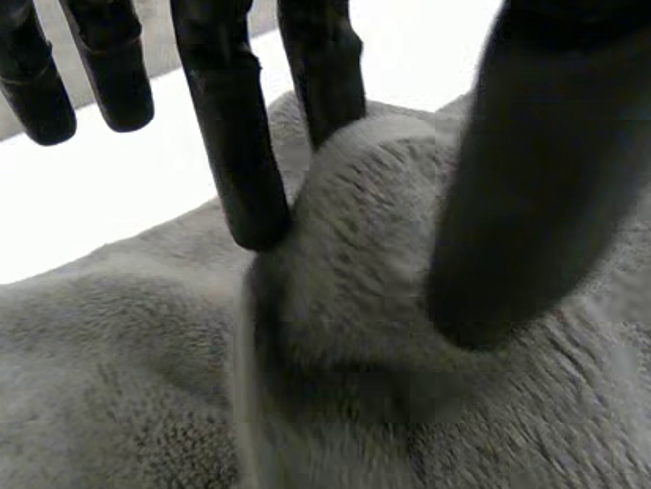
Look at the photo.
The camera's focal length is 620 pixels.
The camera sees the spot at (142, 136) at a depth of 21.6 inches.
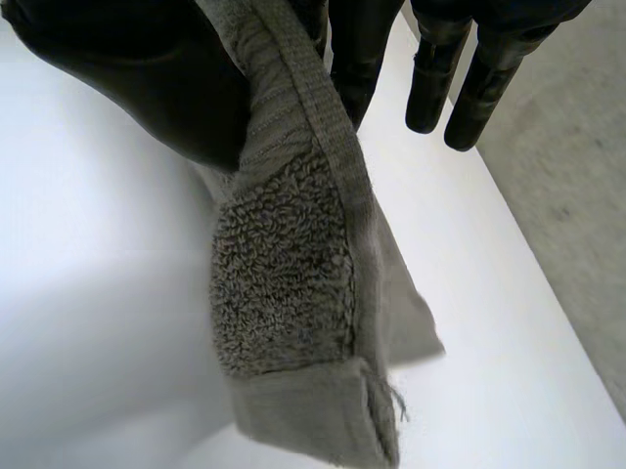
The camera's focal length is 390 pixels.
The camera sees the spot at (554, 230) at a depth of 25.9 inches.
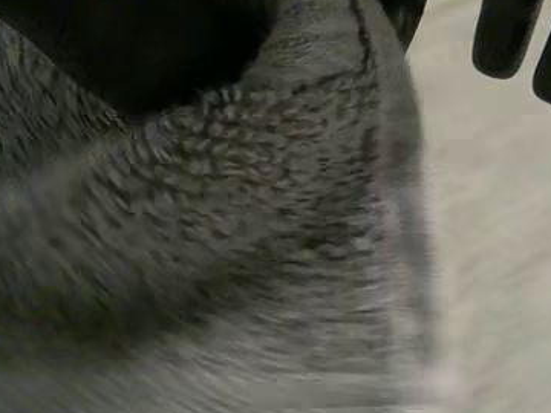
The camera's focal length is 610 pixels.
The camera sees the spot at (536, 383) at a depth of 20.8 inches.
